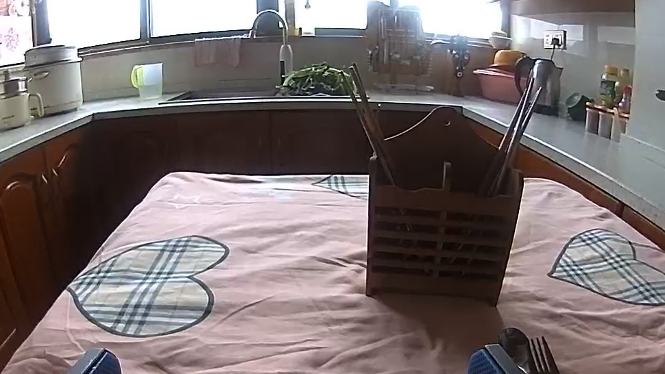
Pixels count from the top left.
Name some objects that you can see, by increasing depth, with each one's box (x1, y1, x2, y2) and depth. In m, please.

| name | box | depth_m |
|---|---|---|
| brown wooden utensil holder | [366, 156, 522, 304] | 0.393 |
| white rice cooker | [23, 45, 83, 115] | 1.473 |
| green leafy vegetable | [282, 63, 350, 96] | 1.672 |

